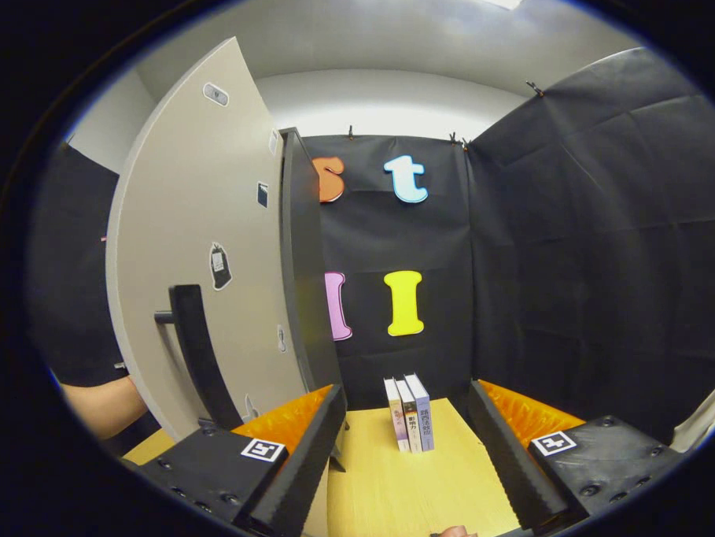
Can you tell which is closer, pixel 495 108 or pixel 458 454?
pixel 458 454

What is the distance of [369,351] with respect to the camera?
359 millimetres

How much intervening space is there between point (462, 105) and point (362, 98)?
0.251 metres

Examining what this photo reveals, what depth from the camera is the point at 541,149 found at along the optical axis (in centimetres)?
21.0

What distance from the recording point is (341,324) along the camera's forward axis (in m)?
0.357

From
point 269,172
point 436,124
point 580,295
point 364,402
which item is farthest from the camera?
point 436,124

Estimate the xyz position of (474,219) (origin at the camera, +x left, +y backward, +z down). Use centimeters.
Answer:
(-19.1, -37.6, -9.5)

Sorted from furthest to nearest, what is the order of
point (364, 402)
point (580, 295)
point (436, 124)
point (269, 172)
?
point (436, 124) → point (364, 402) → point (580, 295) → point (269, 172)

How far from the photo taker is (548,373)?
0.690 feet

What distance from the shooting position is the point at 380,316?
1.192ft

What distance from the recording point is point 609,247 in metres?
0.136

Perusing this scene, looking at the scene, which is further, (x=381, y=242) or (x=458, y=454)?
(x=381, y=242)

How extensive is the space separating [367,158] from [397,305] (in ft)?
0.895

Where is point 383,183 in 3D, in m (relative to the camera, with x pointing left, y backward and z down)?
(-0.037, -0.379, -0.155)

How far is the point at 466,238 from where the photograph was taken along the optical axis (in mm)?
384

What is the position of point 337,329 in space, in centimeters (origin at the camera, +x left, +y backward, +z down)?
(3.1, -35.6, 10.0)

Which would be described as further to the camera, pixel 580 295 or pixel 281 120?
pixel 281 120

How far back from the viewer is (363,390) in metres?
0.355

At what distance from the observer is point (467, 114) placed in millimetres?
452

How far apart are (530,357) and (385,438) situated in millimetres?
215

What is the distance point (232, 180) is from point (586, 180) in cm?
28.8

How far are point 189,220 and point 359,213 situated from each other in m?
0.310

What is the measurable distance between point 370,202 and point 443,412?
13.87 inches
